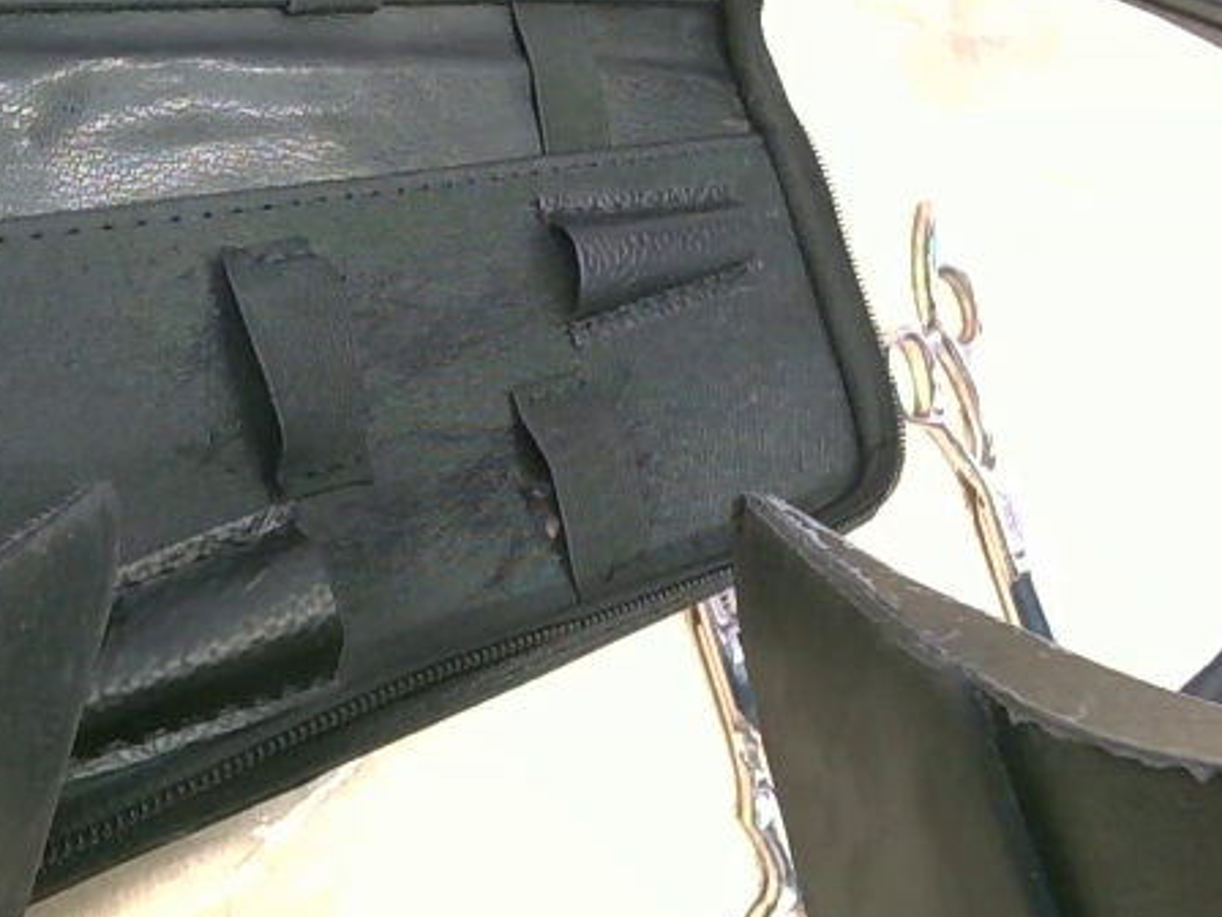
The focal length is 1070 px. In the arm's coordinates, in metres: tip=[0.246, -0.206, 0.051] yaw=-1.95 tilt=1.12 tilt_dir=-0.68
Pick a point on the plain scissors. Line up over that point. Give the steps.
Plain scissors: at (942, 402)
Spot straight below the gripper: (344, 528)
Offset right in the picture ≈ 0.185 m
Offset up in the picture ≈ 0.037 m
Picture right, in the arm's axes = (cos(yaw), sin(yaw)) = (cos(-1.95), sin(-1.95)) = (-0.370, -0.929)
Picture up, in the arm's axes = (-sin(yaw), cos(yaw)) = (0.929, -0.370)
Move = offset right · picture right + offset up · picture up = 0.185 · (-0.370, -0.929) + 0.037 · (0.929, -0.370) = (-0.034, -0.186) m
Goal = tip + move = (0.246, -0.206) + (-0.034, -0.186) = (0.212, -0.392) m
Length of the move = √((-0.034)² + (-0.186)²) = 0.189 m
Already lined up (within 0.02 m)? 0.189 ≥ 0.02, so no
